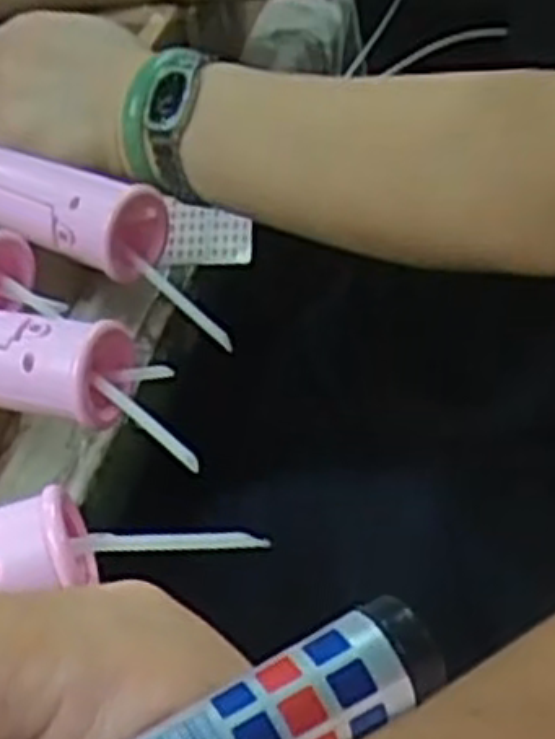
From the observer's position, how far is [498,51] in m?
0.74

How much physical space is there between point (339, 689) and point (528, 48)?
60.7 cm

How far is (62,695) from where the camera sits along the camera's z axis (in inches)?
5.40

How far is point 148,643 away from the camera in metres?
0.15

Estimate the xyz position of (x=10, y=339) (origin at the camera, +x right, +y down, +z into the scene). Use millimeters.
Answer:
(-92, -10, 383)

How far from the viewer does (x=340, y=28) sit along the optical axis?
75.8cm

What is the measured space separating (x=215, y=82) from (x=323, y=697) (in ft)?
1.28

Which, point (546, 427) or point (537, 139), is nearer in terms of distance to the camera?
point (537, 139)

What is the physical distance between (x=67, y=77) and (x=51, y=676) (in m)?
0.42

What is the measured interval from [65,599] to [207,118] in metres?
0.37

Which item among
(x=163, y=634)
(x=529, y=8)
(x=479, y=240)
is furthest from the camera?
(x=529, y=8)

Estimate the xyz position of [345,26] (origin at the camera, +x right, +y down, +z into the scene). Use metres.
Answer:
(0.041, -0.217, 0.766)

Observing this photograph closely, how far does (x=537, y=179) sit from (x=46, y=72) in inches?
9.33

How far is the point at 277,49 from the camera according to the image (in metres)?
0.70

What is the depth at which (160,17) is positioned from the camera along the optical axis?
0.62 metres

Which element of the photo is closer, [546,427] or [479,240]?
[479,240]

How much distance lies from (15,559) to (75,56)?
0.29 m

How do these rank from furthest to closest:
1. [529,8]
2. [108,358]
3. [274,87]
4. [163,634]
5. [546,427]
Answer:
[529,8] > [546,427] > [274,87] > [108,358] > [163,634]

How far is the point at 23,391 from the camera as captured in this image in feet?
1.25

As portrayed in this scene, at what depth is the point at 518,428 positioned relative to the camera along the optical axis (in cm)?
56.5

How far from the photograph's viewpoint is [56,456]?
46.6cm

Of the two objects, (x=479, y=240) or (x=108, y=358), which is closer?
(x=108, y=358)

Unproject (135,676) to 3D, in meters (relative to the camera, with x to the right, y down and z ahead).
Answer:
(-0.018, 0.040, 0.142)
